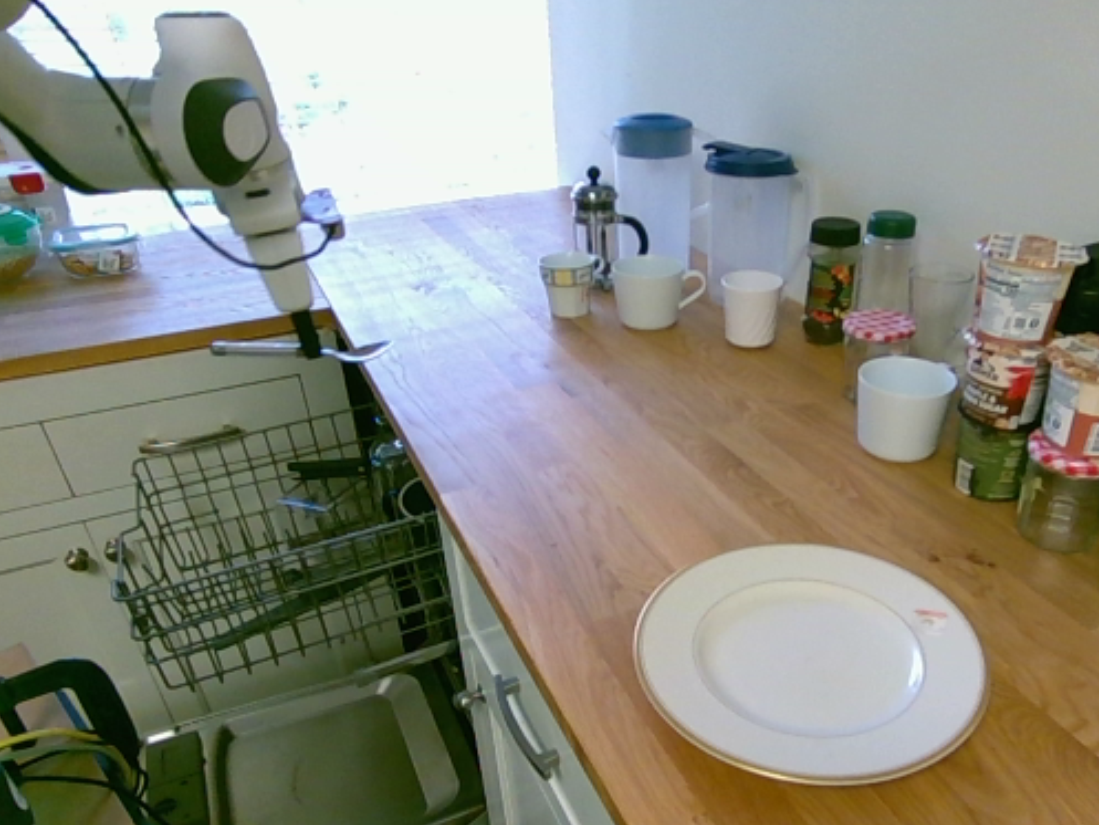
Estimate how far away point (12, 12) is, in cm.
54.7
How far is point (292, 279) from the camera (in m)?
0.844
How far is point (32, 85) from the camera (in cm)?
67.8
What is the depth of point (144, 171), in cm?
72.9
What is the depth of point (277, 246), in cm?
82.7
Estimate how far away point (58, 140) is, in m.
0.709
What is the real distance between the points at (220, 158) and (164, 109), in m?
0.050
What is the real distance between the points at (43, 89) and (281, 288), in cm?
23.1
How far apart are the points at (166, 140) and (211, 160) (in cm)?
3.4
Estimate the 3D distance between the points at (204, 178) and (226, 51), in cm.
12.4
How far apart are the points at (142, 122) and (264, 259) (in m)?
0.150
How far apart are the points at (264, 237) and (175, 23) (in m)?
0.184
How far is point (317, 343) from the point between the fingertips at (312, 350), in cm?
1.8
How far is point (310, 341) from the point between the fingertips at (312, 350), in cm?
2.1
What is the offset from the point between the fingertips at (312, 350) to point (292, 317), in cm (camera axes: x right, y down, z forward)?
-0.1, -2.8, -5.0
